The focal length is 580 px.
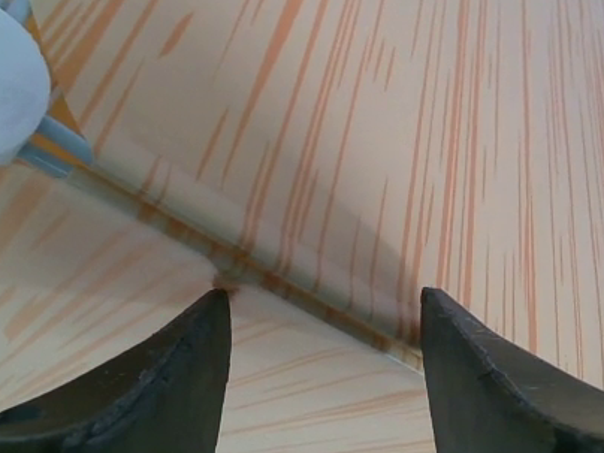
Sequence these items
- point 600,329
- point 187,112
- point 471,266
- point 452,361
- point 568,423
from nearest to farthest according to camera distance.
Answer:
point 568,423 < point 452,361 < point 187,112 < point 471,266 < point 600,329

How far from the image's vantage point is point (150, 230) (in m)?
0.12

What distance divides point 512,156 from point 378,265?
0.299 ft

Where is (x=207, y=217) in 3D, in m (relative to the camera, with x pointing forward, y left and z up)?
(0.122, 0.019, 0.002)

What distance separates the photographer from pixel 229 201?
0.413ft

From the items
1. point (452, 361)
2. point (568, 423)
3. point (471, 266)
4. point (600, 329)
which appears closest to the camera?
point (568, 423)

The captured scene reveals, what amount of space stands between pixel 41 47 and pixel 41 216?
3.5cm

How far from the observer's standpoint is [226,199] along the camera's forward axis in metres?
0.13

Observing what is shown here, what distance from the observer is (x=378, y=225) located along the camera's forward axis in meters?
0.15

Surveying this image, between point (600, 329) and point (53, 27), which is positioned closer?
point (53, 27)

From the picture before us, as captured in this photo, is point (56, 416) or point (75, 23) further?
point (75, 23)

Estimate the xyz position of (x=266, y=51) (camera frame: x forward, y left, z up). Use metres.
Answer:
(0.150, 0.009, 0.045)

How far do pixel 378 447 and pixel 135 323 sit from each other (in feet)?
0.33

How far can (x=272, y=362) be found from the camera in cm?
15.8

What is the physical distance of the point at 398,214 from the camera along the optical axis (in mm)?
158

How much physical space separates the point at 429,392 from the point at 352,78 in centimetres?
8.9

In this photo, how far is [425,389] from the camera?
15.3 cm

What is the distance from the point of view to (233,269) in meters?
0.13

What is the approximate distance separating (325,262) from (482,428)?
57mm

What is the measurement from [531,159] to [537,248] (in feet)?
0.13

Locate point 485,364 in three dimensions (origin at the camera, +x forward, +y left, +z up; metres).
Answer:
(0.092, -0.029, -0.022)

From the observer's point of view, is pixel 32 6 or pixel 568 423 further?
pixel 32 6

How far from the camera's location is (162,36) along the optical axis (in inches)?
5.25
